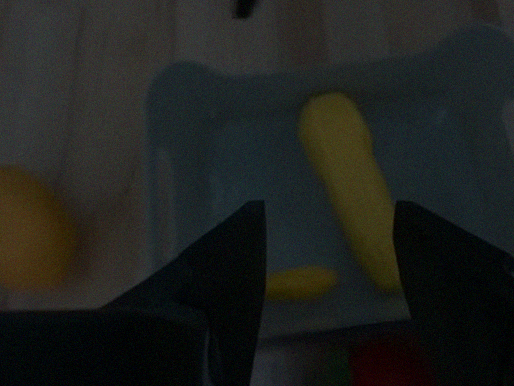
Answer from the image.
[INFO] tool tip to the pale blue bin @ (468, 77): 0.195 metres.
